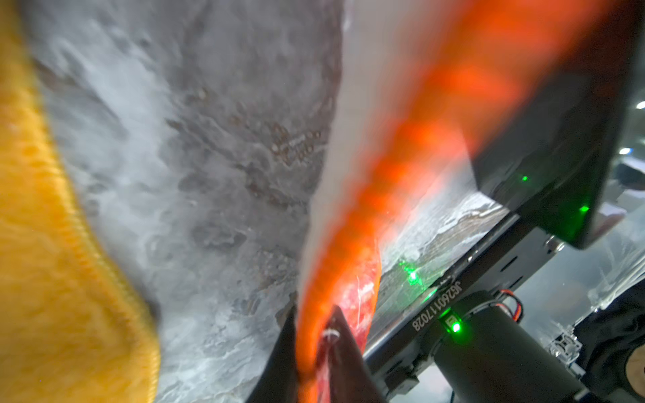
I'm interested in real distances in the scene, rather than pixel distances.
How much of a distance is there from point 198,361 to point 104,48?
0.124m

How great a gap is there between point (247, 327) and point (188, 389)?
47 millimetres

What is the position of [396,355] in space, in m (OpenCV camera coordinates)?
(0.058, 0.114, 0.166)

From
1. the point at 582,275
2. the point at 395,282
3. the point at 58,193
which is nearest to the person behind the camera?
the point at 58,193

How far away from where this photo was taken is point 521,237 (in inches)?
6.12

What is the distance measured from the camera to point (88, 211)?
0.063 m

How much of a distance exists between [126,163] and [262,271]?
0.199ft

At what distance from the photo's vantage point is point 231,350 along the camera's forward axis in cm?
11.5

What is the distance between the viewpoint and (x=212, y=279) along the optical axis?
0.090m

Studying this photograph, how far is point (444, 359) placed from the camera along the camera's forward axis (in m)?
0.171

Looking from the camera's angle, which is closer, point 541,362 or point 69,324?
point 69,324

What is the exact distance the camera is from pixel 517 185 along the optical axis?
100mm

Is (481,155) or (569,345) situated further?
(569,345)

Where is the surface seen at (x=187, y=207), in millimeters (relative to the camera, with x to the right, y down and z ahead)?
(-42, 5, 73)

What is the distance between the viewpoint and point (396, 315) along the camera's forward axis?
0.164m

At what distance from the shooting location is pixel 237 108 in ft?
0.211

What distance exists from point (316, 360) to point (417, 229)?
8.2 cm
